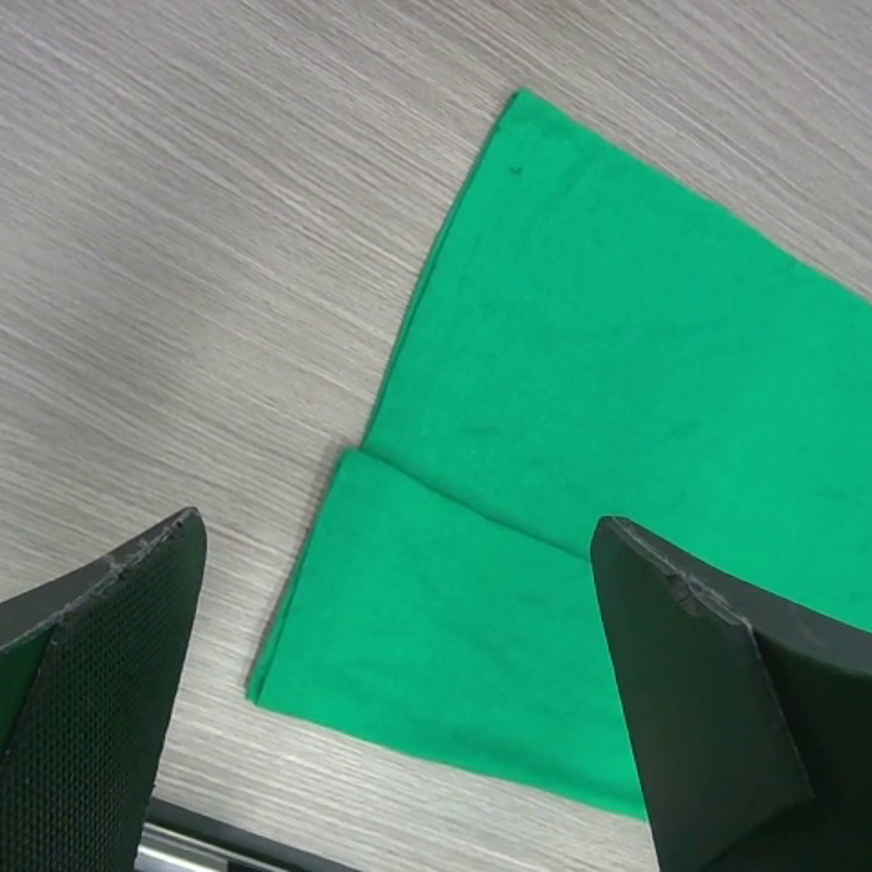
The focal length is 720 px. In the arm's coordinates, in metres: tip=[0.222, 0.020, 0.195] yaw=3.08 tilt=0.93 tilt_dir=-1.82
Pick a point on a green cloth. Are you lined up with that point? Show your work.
Green cloth: pixel (614, 353)
Where the gripper would land, going straight down: (311, 492)
Gap right in the picture ≈ 0.155 m
Gap up in the picture ≈ 0.070 m
Picture right, in the arm's axes = (cos(yaw), sin(yaw)) = (cos(3.08), sin(3.08)) = (-0.998, 0.062)
Picture up, in the arm's axes = (-sin(yaw), cos(yaw)) = (-0.062, -0.998)
Move = gap right * picture right + gap up * picture up = 0.155 * (-0.998, 0.062) + 0.070 * (-0.062, -0.998) = (-0.159, -0.060) m
New position = tip + move = (0.222, 0.020) + (-0.159, -0.060) = (0.063, -0.040) m
Distance to move = sqrt((-0.159)^2 + (-0.060)^2) = 0.170 m
Lined up (within 0.02 m)? 0.170 >= 0.02, so no
